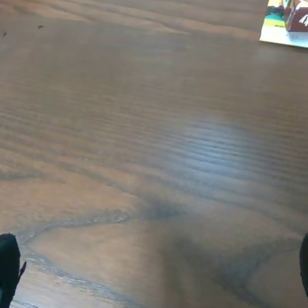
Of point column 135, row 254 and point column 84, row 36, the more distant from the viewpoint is point column 84, row 36.
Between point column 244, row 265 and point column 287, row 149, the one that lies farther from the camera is point column 287, row 149.
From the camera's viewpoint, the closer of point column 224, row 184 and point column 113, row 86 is point column 224, row 184.
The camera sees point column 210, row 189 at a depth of 0.199m.
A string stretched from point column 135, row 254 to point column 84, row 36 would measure 0.219m.
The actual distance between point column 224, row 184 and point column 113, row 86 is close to 0.128m.
